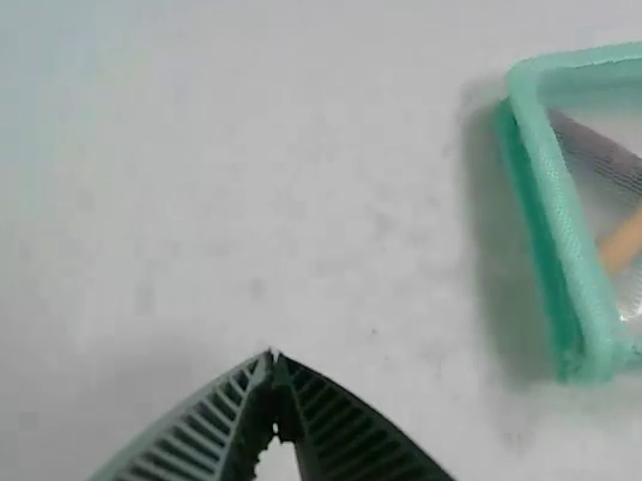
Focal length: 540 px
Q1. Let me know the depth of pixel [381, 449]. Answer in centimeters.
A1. Estimated at 9.7 centimeters.

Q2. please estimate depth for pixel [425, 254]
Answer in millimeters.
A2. About 217 millimeters.

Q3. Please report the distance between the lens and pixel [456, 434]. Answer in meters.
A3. Somewhere near 0.187 meters.

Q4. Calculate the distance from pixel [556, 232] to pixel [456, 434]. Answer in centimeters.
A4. Looks like 8.1 centimeters.

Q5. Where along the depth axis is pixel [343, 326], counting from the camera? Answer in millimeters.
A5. About 204 millimeters.

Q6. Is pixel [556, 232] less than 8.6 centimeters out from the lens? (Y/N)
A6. N

